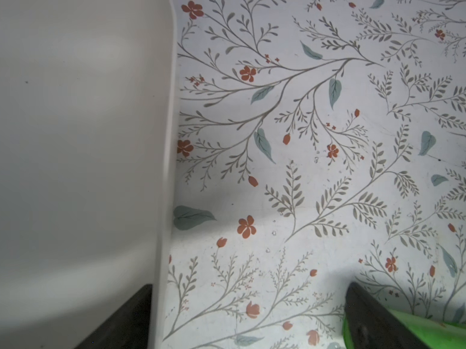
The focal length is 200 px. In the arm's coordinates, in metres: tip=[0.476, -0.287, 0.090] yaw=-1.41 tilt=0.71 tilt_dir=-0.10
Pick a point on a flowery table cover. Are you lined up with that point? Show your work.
Flowery table cover: pixel (356, 139)
Where the gripper would land, going straight down: (231, 266)
Offset right in the picture ~ 0.124 m
Offset up in the picture ~ 0.109 m
Picture right, in the arm's axes = (cos(yaw), sin(yaw)) = (cos(-1.41), sin(-1.41)) = (0.160, -0.987)
Picture up, in the arm's axes = (-sin(yaw), cos(yaw)) = (0.987, 0.160)
Move = offset right * picture right + offset up * picture up = 0.124 * (0.160, -0.987) + 0.109 * (0.987, 0.160) = (0.127, -0.105) m
Goal = tip + move = (0.476, -0.287) + (0.127, -0.105) = (0.603, -0.392) m
Distance to move = sqrt(0.127**2 + (-0.105)**2) = 0.165 m
Lined up (within 0.02 m)? 0.165 >= 0.02, so no
